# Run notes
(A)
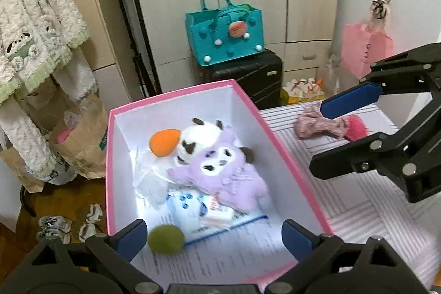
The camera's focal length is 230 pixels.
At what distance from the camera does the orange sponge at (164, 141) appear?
33.9 cm

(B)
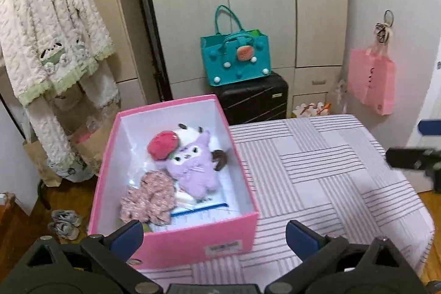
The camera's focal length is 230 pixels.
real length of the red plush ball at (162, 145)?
5.6 cm

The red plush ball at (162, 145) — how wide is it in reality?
3.9 cm

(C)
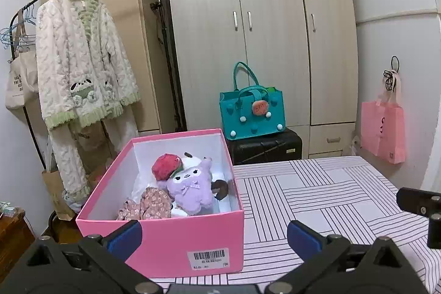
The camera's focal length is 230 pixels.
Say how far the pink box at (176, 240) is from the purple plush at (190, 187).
12.0 cm

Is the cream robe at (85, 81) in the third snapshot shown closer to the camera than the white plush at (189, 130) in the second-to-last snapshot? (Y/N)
N

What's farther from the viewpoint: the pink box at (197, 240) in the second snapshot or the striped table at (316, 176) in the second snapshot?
the striped table

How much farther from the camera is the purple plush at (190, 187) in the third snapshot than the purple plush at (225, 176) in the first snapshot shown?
8.1 cm

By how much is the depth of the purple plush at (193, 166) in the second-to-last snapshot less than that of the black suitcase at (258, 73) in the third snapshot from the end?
51.7 cm

